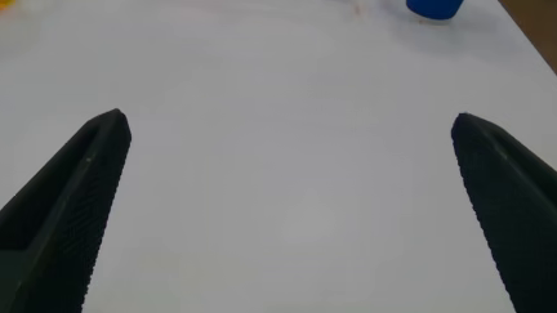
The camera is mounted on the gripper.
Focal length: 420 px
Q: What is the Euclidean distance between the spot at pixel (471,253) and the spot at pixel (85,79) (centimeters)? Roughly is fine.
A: A string stretched from the spot at pixel (471,253) to the spot at pixel (85,79) would measure 32 centimeters.
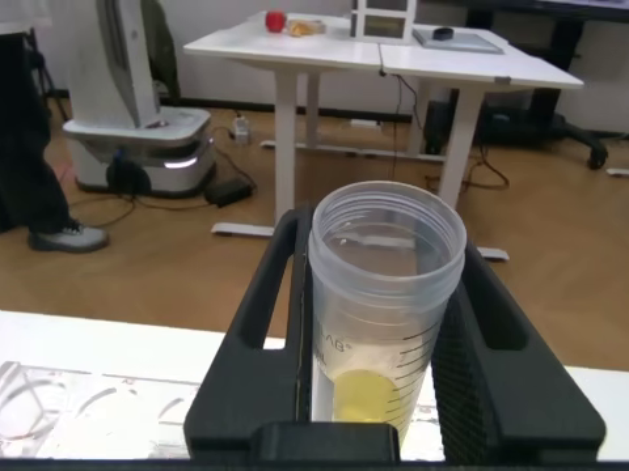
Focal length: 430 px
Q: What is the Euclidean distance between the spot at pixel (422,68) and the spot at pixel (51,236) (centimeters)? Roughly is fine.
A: A string stretched from the spot at pixel (422,68) to the spot at pixel (51,236) would measure 139 centimeters.
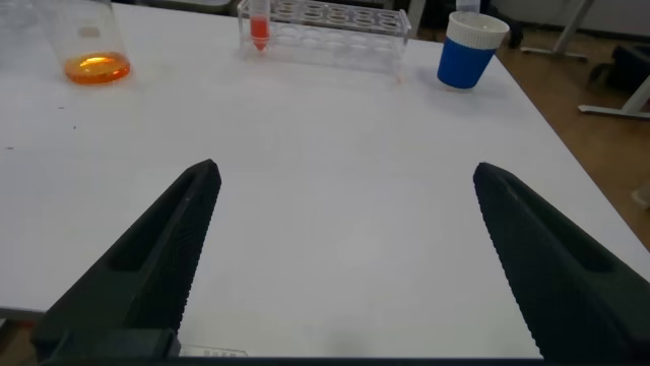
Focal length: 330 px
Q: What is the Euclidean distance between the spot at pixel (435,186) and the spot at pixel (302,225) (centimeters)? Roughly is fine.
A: A string stretched from the spot at pixel (435,186) to the spot at pixel (302,225) would measure 15 centimeters.
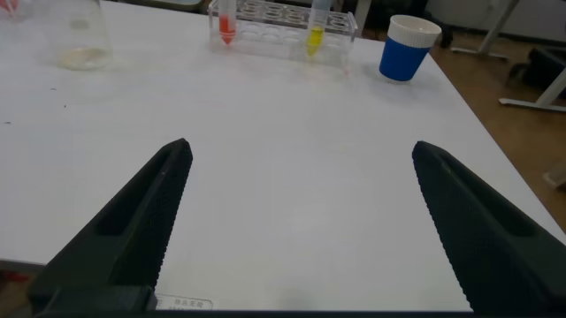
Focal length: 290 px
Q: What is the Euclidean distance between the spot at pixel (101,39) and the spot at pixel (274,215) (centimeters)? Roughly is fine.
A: A string stretched from the spot at pixel (101,39) to the spot at pixel (274,215) would measure 36 centimeters.
